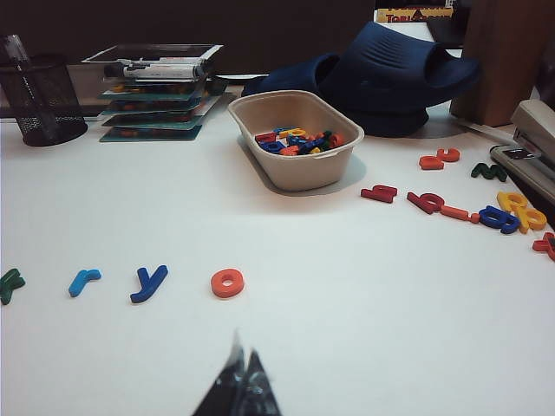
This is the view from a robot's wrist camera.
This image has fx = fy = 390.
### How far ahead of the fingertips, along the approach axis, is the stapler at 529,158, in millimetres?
It's 318 mm.

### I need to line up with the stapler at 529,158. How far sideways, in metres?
Around 0.257 m to the right.

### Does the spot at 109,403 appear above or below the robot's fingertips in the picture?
The spot at 109,403 appears below the robot's fingertips in the picture.

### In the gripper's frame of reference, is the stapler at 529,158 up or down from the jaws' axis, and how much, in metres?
Shift 0.089 m down.

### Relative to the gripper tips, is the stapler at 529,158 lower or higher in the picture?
The stapler at 529,158 is higher in the picture.

